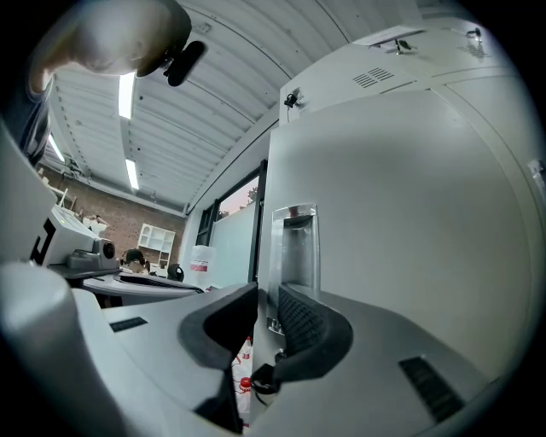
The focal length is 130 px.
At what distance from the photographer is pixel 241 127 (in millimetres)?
1533

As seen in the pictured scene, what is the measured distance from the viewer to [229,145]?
5.971 feet

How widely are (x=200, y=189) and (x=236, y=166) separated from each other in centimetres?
150.4

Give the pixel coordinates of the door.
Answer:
(400, 223)

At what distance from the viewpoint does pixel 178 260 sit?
10.547 ft

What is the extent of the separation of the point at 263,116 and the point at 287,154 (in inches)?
69.32

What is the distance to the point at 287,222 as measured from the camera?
0.118 meters

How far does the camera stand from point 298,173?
127mm

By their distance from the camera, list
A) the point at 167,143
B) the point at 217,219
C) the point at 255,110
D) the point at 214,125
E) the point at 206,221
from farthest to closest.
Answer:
1. the point at 206,221
2. the point at 217,219
3. the point at 167,143
4. the point at 214,125
5. the point at 255,110

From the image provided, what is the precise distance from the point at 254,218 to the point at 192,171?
1.977m

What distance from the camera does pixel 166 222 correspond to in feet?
11.052

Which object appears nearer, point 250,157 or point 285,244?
point 285,244

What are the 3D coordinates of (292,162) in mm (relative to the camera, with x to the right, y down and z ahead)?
(23, -65, 134)

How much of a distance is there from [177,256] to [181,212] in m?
1.387

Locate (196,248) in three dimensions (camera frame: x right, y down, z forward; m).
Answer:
(-0.764, 0.283, 1.213)

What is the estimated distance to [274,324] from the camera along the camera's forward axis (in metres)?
0.099

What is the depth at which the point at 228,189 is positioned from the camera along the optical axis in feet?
8.240

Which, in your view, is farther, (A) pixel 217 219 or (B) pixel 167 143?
(A) pixel 217 219
